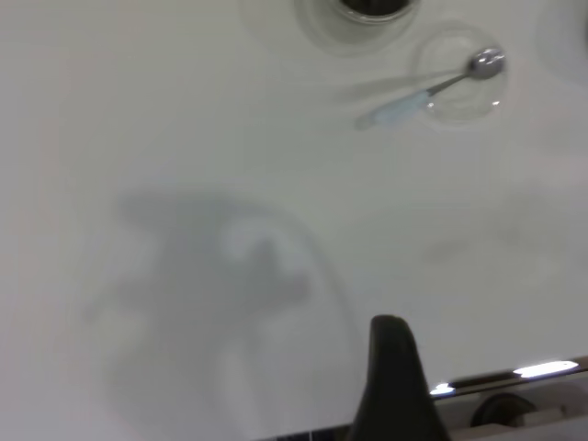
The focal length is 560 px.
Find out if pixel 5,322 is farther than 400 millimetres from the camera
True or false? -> true
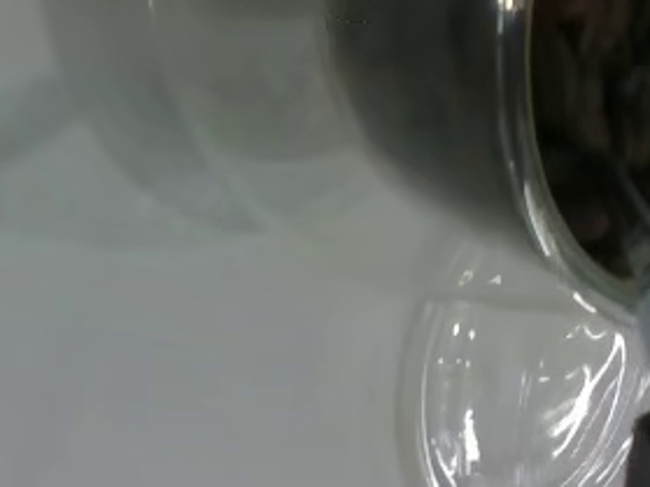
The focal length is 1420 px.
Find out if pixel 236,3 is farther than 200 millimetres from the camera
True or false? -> true
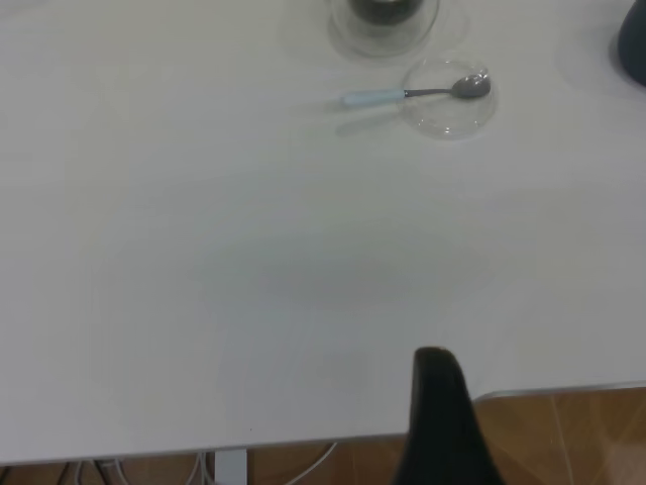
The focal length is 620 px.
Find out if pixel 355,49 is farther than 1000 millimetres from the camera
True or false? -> false
